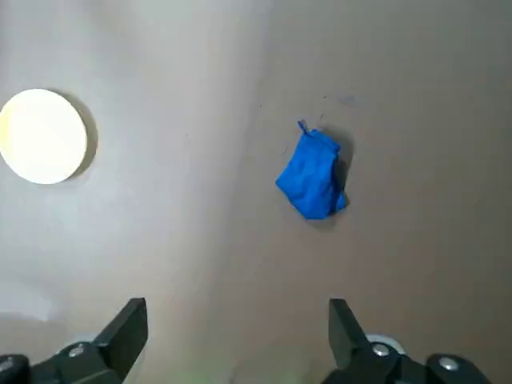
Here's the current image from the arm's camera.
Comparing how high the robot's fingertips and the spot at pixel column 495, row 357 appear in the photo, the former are higher.
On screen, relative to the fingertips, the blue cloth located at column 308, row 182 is higher.
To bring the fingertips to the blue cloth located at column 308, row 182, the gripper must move 4.1 inches to the right, 1.0 inches up and 17.0 inches forward.
